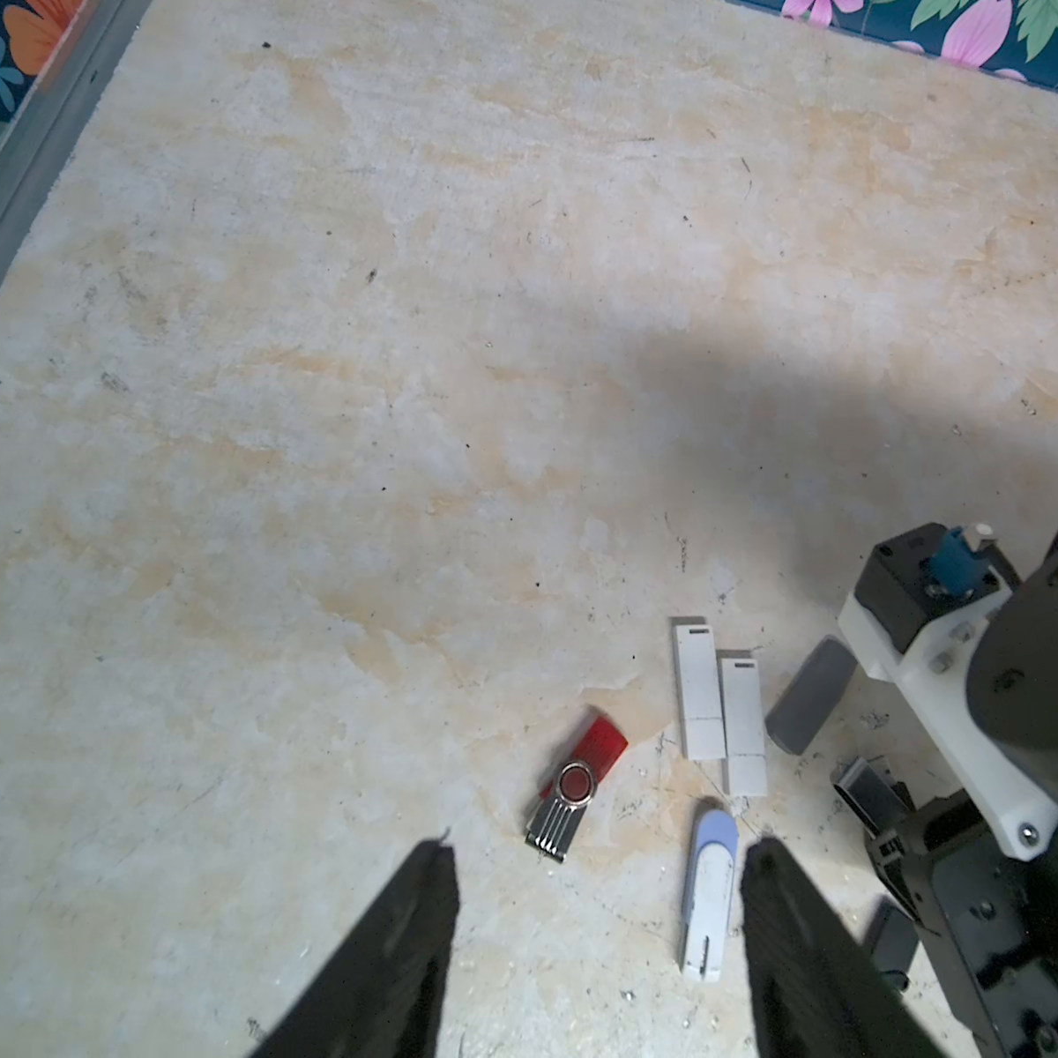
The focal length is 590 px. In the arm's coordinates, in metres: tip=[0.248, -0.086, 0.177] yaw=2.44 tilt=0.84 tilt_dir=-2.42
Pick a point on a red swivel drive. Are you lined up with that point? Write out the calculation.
Red swivel drive: at (578, 788)
Spot straight below the gripper: (551, 805)
Gap right in the image ≈ 0.010 m
Gap up in the image ≈ 0.006 m
Image right, in the arm's axes = (cos(yaw), sin(yaw)) = (cos(2.44), sin(2.44)) = (-0.764, 0.645)
Image up, in the arm's axes = (-sin(yaw), cos(yaw)) = (-0.645, -0.764)
Move = gap right * image right + gap up * image up = 0.010 * (-0.764, 0.645) + 0.006 * (-0.645, -0.764) = (-0.012, 0.002) m
Target = tip + move = (0.248, -0.086) + (-0.012, 0.002) = (0.236, -0.084) m
Distance to move = sqrt((-0.012)^2 + 0.002^2) = 0.012 m
Lined up (within 0.02 m)? 0.012 < 0.02, so yes
